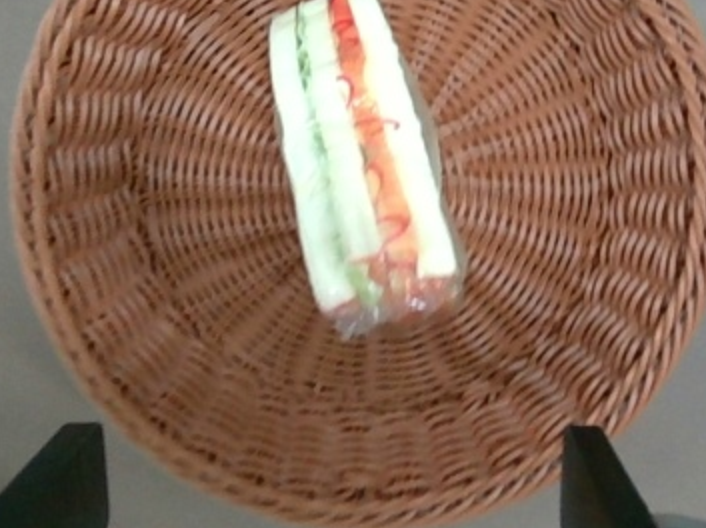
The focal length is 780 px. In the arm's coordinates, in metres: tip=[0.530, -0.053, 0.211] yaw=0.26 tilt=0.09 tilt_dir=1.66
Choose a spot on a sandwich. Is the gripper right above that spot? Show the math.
Sandwich: at (363, 165)
Where the gripper would land: (354, 331)
Gap right in the image ≈ 0.003 m
Gap up in the image ≈ 0.052 m
Image right, in the arm's axes = (cos(yaw), sin(yaw)) = (cos(0.26), sin(0.26)) = (0.966, 0.257)
Image up, in the arm's axes = (-sin(yaw), cos(yaw)) = (-0.257, 0.966)
Move = gap right × image right + gap up × image up = 0.003 × (0.966, 0.257) + 0.052 × (-0.257, 0.966) = (-0.010, 0.051) m
Target = tip + move = (0.530, -0.053) + (-0.010, 0.051) = (0.520, -0.002) m
Distance to move = √((-0.010)² + 0.051²) = 0.052 m
Lined up (within 0.02 m)? 0.052 ≥ 0.02, so no
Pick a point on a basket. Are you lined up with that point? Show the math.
Basket: at (153, 299)
Where the gripper would land: (354, 331)
Gap right in the image ≈ -0.096 m
Gap up in the image ≈ -0.013 m, ignoring height (the point only appears above the landing spot because of the viewpoint)
Image right, in the arm's axes = (cos(yaw), sin(yaw)) = (cos(0.26), sin(0.26)) = (0.966, 0.257)
Image up, in the arm's axes = (-sin(yaw), cos(yaw)) = (-0.257, 0.966)
Move = gap right × image right + gap up × image up = -0.096 × (0.966, 0.257) + (-0.013) × (-0.257, 0.966) = (-0.089, -0.037) m
Target = tip + move = (0.530, -0.053) + (-0.089, -0.037) = (0.441, -0.090) m
Distance to move = √((-0.089)² + (-0.037)²) = 0.096 m
Lined up (within 0.02 m)? 0.096 ≥ 0.02, so no
